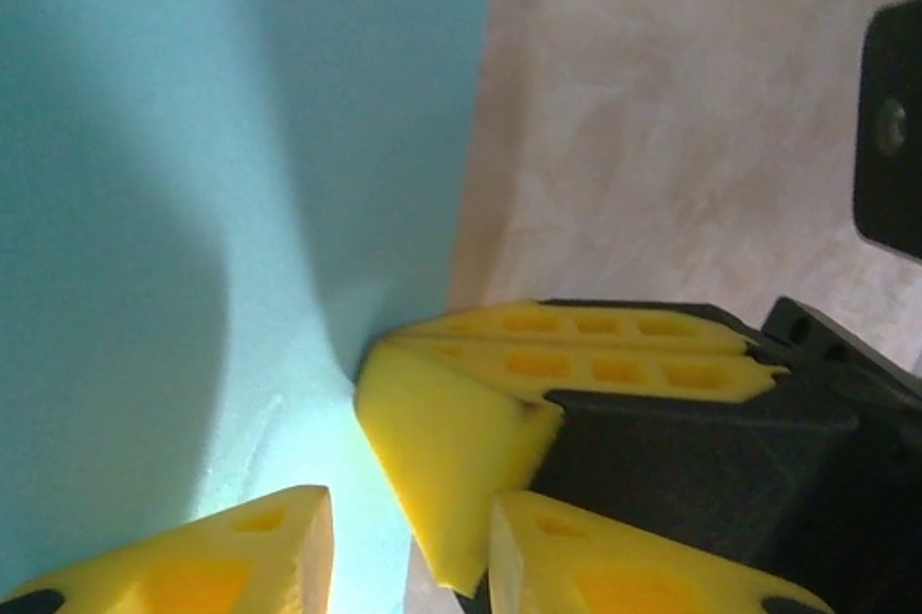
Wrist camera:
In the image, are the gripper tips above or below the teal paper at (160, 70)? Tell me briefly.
The gripper tips appear below the teal paper at (160, 70) in the image.

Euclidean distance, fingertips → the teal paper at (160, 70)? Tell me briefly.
Something like 6.5 cm.

